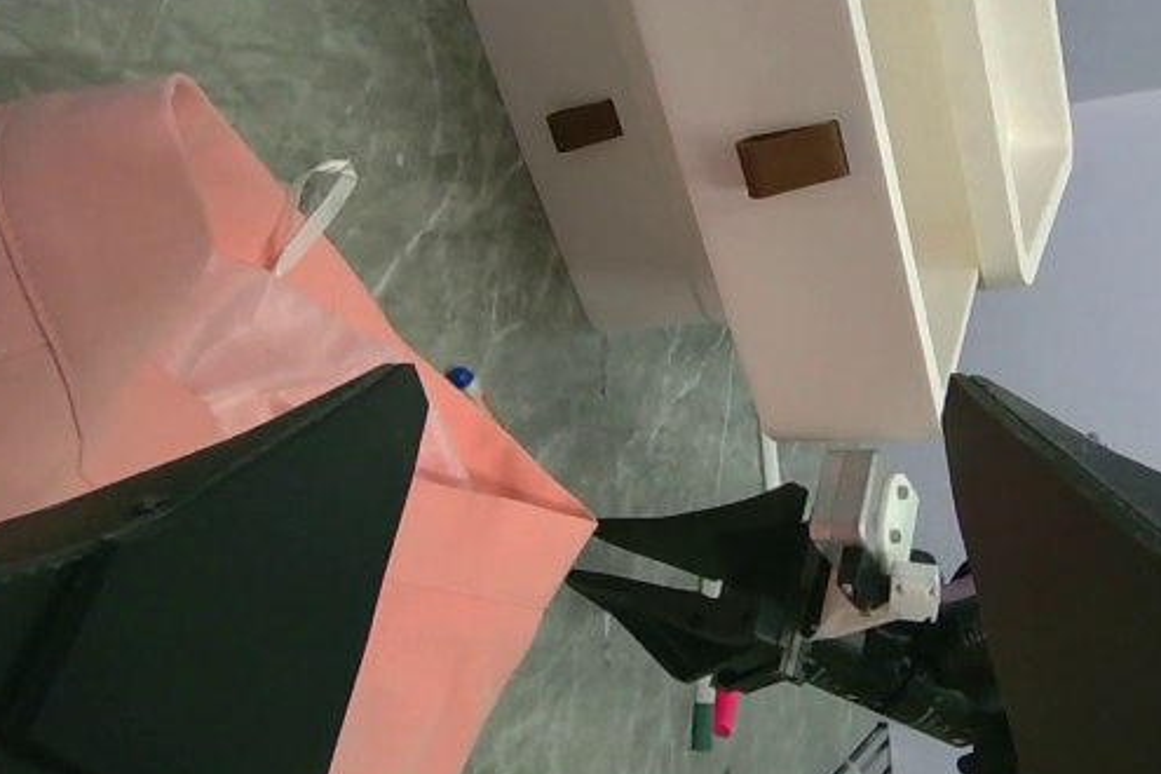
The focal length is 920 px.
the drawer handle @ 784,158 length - 3.5 cm
